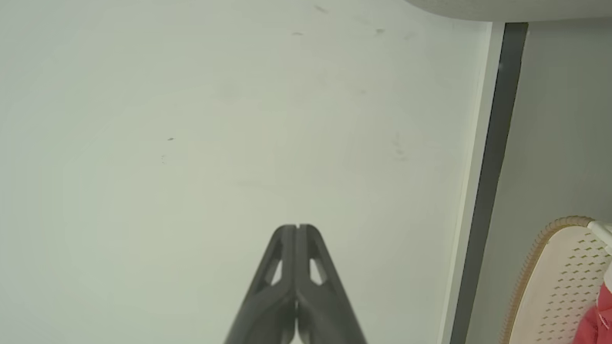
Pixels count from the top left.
The surface at (300, 113) is how far from the camera? Roughly is fine. Reply in plain English.
=> The distance between the lens and the surface at (300, 113) is 0.65 m.
If you stretched a string from the surface at (381, 146) straight to the surface at (299, 52), how long would it be? Roughly is fine. Reply in plain English.
=> The Euclidean distance from the surface at (381, 146) to the surface at (299, 52) measures 0.21 m.
Need depth of the surface at (502, 45) from the camera. Roughly is fine. Reply in plain English.
=> Along the camera's viewing axis, the surface at (502, 45) is 0.63 m out.
Is the surface at (496, 337) or is the surface at (299, 52) the farther one from the camera? Reply in plain English.
=> Of the pair the surface at (496, 337) and the surface at (299, 52), the one farther out is the surface at (496, 337).
Give the depth of the surface at (381, 146) relative to the camera. Roughly is fine. Reply in plain English.
=> The surface at (381, 146) has a depth from the camera of 0.68 m.
Distance from camera to the surface at (251, 162): does it exceed 1.1 m? Answer yes or no.
=> no
What distance is there between the surface at (300, 113) and the surface at (381, 266)? Roughly is fine. Reply in plain English.
=> Taking depth into account, the surface at (300, 113) and the surface at (381, 266) are 0.35 m apart.
